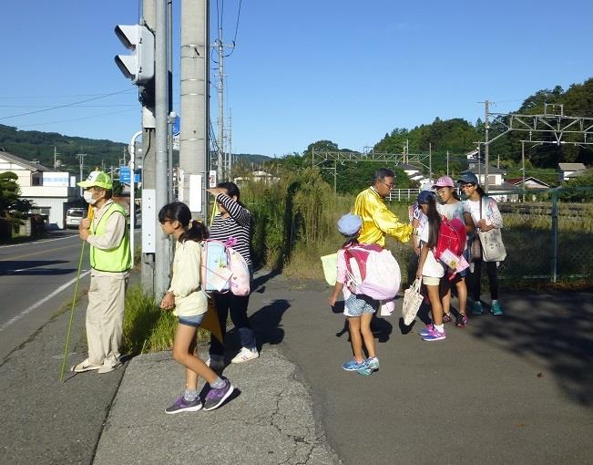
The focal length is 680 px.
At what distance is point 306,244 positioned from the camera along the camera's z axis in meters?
14.8

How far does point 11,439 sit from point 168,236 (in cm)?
335

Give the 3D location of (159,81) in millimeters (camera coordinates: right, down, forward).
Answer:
(-1555, -1716, 7688)

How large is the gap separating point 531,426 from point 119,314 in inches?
148

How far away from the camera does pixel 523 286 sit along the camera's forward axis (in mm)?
10562

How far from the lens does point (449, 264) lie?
23.7 feet

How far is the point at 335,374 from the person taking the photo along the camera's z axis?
6.00 metres

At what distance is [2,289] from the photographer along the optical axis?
1373 cm

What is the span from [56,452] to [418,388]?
2817mm

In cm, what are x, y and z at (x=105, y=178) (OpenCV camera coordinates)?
(-183, -52, 645)

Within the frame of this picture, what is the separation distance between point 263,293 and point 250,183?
225 inches

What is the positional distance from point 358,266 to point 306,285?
587 centimetres

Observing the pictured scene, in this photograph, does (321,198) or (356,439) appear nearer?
(356,439)

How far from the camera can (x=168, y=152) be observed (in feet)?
25.2

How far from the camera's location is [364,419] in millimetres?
4840

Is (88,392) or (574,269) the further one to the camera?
(574,269)

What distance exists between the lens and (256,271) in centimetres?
1423

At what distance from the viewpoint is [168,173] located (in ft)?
25.3

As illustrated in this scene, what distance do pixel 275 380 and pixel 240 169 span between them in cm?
1146

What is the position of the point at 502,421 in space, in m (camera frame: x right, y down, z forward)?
(1.45, 1.33, 4.75)

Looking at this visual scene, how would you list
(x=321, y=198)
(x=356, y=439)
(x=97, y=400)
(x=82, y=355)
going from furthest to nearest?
(x=321, y=198) → (x=82, y=355) → (x=97, y=400) → (x=356, y=439)

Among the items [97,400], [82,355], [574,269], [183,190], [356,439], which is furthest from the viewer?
[574,269]

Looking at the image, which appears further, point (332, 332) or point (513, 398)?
point (332, 332)
